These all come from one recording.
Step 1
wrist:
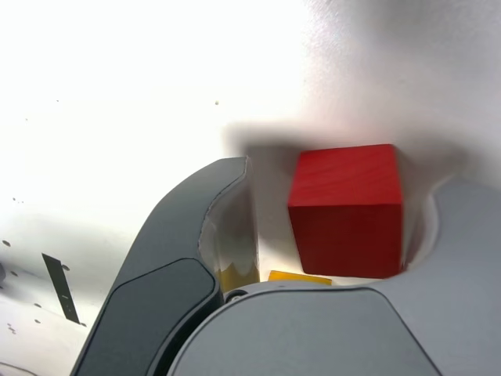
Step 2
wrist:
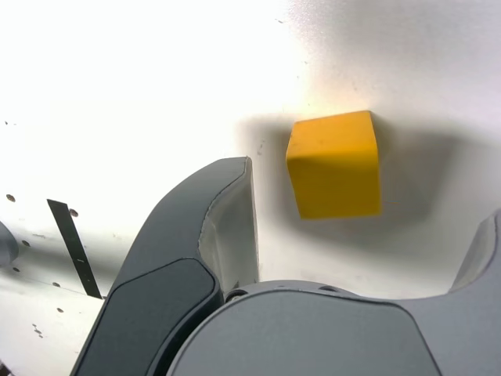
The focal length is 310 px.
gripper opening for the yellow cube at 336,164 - 0.04 m
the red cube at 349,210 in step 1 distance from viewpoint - 0.11 m
